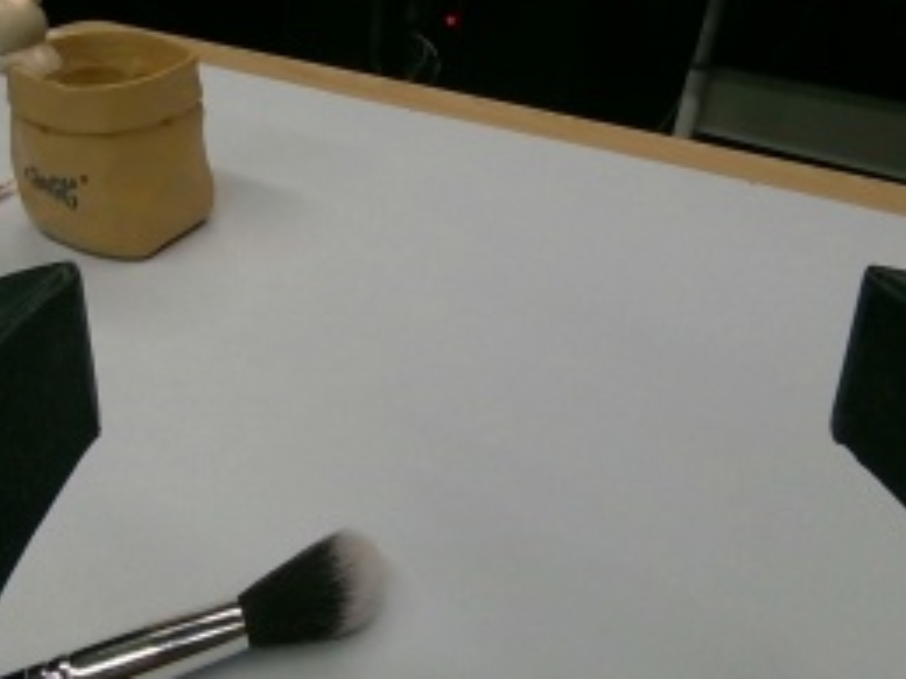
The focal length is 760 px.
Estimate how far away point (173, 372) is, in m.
0.259
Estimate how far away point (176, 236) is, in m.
0.326
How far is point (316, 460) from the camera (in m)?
0.227
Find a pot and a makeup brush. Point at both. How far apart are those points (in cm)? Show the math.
Pot: at (110, 145), depth ≈ 29.0 cm
Makeup brush: at (232, 621), depth ≈ 16.8 cm
Difference in the image plane ≈ 14.4 cm
Depth difference = 29.0 − 16.8 = 12.2 cm
Straight-line distance = √(difference in the image plane² + depth difference²) = √(14.4² + 12.2²) = 18.9 cm
